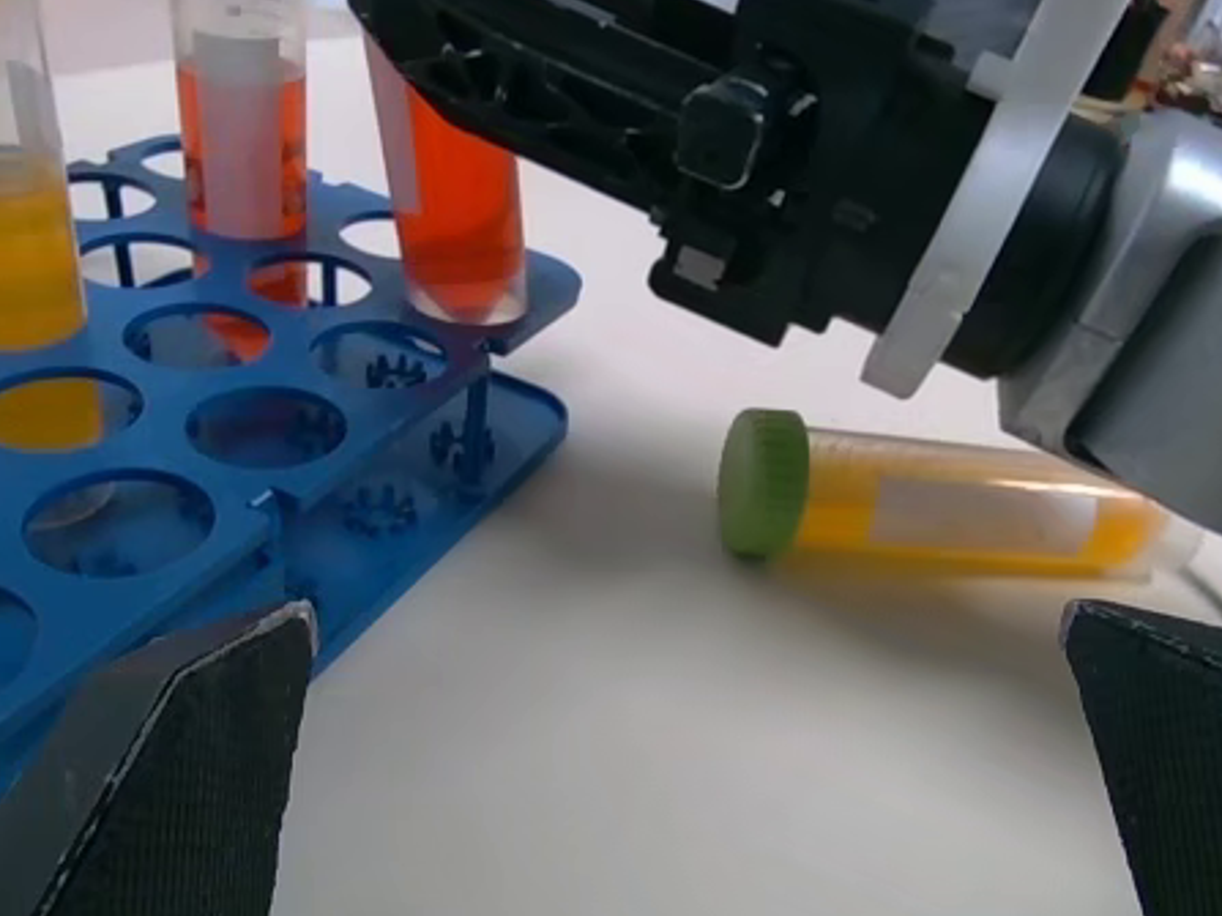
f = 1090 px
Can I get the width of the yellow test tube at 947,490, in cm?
Roughly 3.2 cm.
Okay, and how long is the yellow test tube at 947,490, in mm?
Roughly 109 mm.
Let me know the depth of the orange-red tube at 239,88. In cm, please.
Roughly 23.5 cm.
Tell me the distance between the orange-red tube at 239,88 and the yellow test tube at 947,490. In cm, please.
Roughly 18.1 cm.
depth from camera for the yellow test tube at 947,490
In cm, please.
Roughly 24.7 cm.
